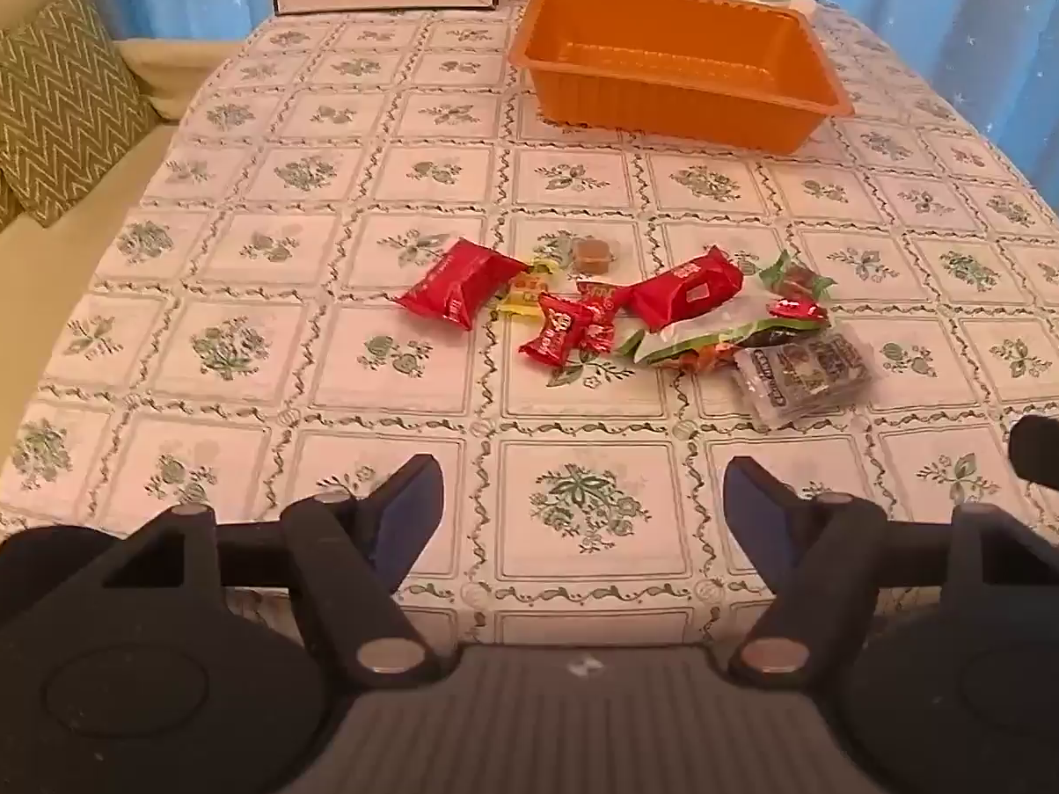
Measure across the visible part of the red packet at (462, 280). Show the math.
Actual size ~ 5.1 cm
Endpoints: (429, 318), (490, 250)
Apparent size = sqrt((490 - 429)**2 + (318 - 250)**2) = 91 px
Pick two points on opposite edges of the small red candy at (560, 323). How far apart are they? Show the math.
Actual size ~ 3.8 cm
Endpoints: (545, 364), (569, 300)
Apparent size = sqrt((569 - 545)**2 + (364 - 300)**2) = 68 px
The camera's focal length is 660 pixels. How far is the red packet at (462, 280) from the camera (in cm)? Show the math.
Depth = focal length * actual size / apparent size = 660 * 5.1 / 91 = 37.0 cm
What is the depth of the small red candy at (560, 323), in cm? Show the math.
Depth = focal length * actual size / apparent size = 660 * 3.8 / 68 = 36.9 cm
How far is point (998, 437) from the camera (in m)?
0.334
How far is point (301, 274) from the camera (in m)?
0.386
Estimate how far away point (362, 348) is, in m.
0.350
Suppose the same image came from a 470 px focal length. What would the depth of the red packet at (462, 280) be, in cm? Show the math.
Depth = focal length * actual size / apparent size = 470 * 5.1 / 91 = 26.3 cm
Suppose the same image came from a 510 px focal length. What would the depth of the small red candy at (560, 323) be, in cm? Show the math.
Depth = focal length * actual size / apparent size = 510 * 3.8 / 68 = 28.5 cm
